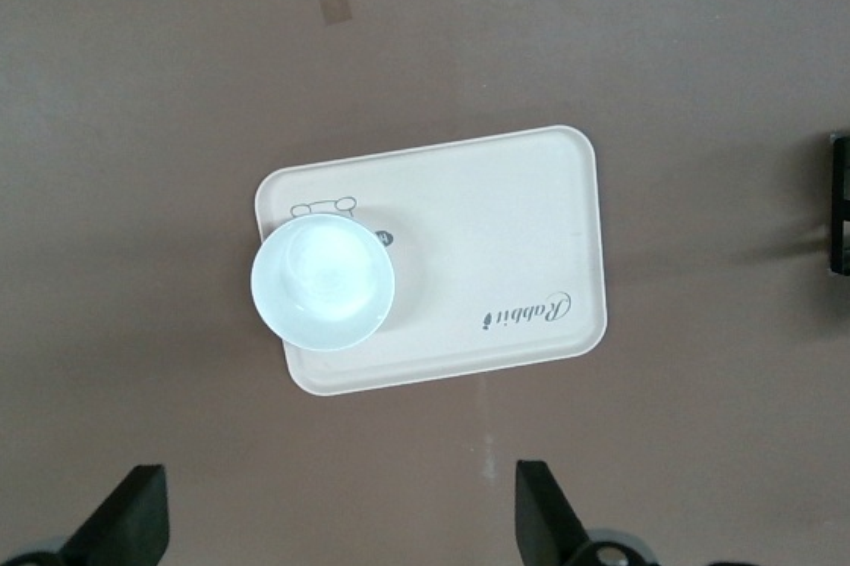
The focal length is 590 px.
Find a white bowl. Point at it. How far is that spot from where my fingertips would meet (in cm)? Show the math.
Where the fingertips would meet: pixel (344, 473), depth ≈ 16.4 cm
White bowl: pixel (321, 270), depth ≈ 53.0 cm
Ahead = object depth − fingertip depth = 53.0 − 16.4 = 36.6 cm
Right of the fingertips ≈ -4.4 cm
Down from the fingertips ≈ -4.4 cm
Straight-line distance = √(ahead² + right² + down²) = √(36.6² + (-4.4)² + (-4.4)²) = 37.1 cm
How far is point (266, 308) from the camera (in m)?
0.499
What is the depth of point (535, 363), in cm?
57.2
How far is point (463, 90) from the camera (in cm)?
51.4
